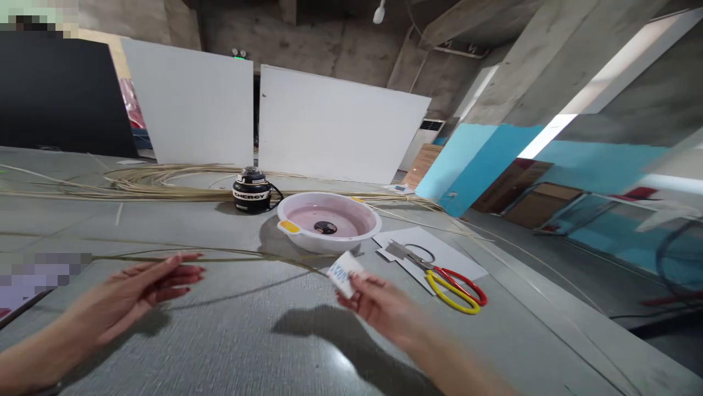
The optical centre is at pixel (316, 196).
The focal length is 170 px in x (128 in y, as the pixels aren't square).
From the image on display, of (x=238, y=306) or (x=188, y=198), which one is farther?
(x=188, y=198)

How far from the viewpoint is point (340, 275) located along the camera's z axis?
233 millimetres

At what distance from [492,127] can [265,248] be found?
2.82 metres

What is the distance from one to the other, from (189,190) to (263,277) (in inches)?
18.69

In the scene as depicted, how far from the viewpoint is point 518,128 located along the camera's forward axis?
1.89 metres

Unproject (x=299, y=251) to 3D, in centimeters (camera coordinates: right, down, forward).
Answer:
(-4.2, 18.3, 43.3)

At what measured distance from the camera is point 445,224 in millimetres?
703

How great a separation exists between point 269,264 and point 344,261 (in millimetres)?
221

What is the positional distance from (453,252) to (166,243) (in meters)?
0.80

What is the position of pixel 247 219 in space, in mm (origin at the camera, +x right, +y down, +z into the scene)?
(-226, 99, 560)

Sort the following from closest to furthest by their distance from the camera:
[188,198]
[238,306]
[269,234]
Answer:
[238,306]
[269,234]
[188,198]

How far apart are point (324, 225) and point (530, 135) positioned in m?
3.02

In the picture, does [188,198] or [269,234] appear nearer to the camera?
[269,234]

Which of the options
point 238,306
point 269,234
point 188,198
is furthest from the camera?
point 188,198

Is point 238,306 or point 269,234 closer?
point 238,306

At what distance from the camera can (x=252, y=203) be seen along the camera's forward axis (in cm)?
53.9

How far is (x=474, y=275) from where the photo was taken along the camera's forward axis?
0.47 m

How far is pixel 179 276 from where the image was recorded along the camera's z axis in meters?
0.23

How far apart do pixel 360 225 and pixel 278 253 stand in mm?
263

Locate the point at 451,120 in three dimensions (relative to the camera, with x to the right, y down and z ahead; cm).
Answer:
(459.6, -337.7, 583.9)

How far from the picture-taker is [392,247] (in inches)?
19.48

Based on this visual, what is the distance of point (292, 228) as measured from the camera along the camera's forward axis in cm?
37.5

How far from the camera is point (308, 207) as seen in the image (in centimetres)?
60.7
